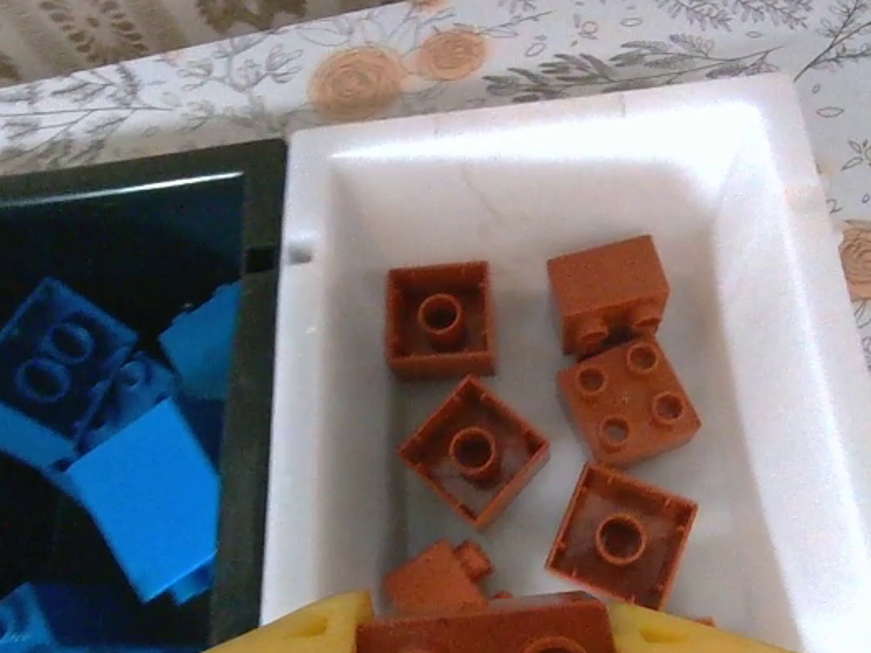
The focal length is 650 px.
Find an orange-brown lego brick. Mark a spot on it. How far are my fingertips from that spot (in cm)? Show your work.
Where the fingertips would meet: pixel (493, 632), depth ≈ 9.3 cm
Orange-brown lego brick: pixel (609, 287), depth ≈ 18.4 cm
Forward = object depth − fingertip depth = 18.4 − 9.3 = 9.1 cm
Right of the fingertips ≈ 3.4 cm
Down from the fingertips ≈ -6.4 cm
Distance = √(forward² + right² + down²) = √(9.1² + 3.4² + (-6.4)²) = 11.6 cm
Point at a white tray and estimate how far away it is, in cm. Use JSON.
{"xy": [800, 561], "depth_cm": 13.8}
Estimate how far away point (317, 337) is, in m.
0.142
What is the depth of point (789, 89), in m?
0.146
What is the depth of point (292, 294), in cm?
14.5
